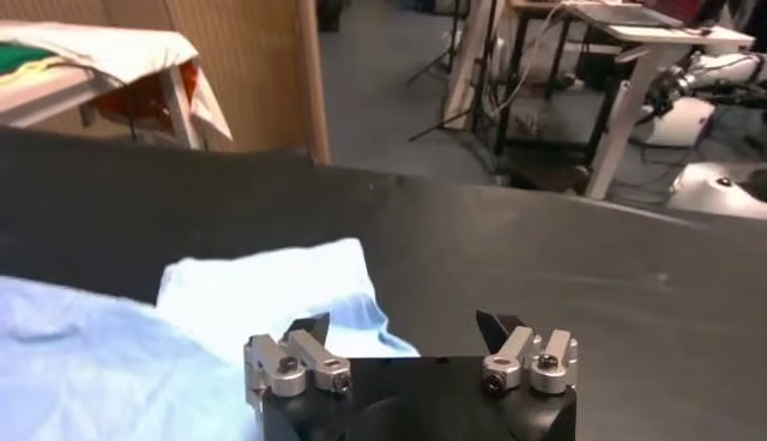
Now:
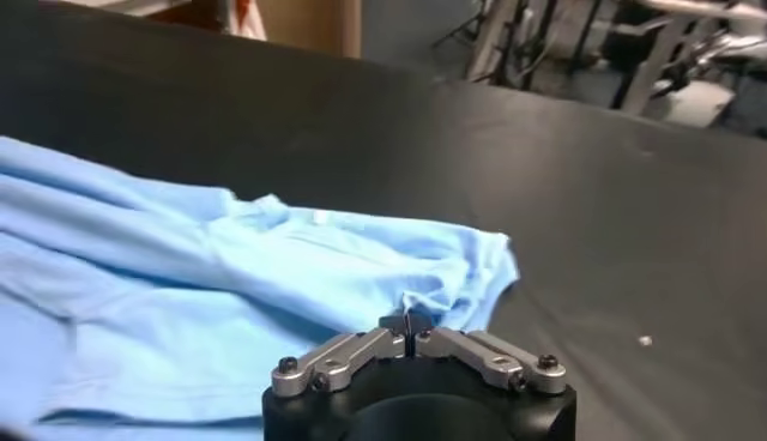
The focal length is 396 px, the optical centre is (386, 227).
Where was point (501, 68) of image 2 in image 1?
[477, 104]
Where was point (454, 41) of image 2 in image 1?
[429, 76]
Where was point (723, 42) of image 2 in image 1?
[701, 63]
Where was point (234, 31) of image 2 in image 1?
[183, 105]
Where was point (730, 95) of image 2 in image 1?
[711, 107]
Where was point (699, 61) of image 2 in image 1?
[679, 84]
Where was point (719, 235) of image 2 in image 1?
out of view
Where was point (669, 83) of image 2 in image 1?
[652, 108]
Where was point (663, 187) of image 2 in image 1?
[698, 338]
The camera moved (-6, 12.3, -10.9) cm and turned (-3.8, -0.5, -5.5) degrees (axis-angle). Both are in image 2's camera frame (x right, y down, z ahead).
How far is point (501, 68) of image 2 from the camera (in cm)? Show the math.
Match in image 1: (477, 104)
Lens distortion: small
Without the rotation = (477, 104) rotated by (3.8, 0.5, 5.5) degrees = (496, 84)
Parallax in y = 84 − 68 = 16 px
Pixels from centre = 84 − 227 = -143 px
Depth = (focal length × move down − pixels from centre × move ahead) ÷ parallax = (396 × 12.3 − (-143) × (-10.9)) ÷ 16 = (4870.8 − 1558.7) ÷ 16 = 3312.1 ÷ 16 = 207.0 cm
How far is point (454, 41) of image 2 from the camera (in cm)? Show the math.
Match in image 1: (429, 76)
Lens distortion: small
Without the rotation = (429, 76) rotated by (3.8, 0.5, 5.5) degrees = (450, 50)
Parallax in y = 50 − 41 = 9 px, too small to triangulate
Depth by eye ≈ 335.1 cm
